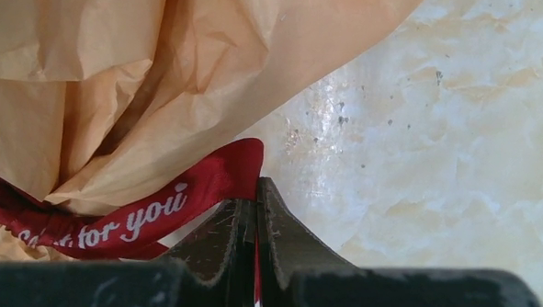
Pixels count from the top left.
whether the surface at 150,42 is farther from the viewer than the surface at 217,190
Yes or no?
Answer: no
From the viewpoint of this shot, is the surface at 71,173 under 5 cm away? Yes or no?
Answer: no
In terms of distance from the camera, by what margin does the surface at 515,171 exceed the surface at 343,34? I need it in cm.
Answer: Approximately 11.0 cm.
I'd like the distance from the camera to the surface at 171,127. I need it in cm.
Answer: 10.2 cm or so.
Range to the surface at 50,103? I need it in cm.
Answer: The depth is 10.4 cm.
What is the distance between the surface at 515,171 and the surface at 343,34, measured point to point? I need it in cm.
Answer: About 16.1 cm apart.
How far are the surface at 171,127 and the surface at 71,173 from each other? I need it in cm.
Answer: It comes to 4.2 cm.
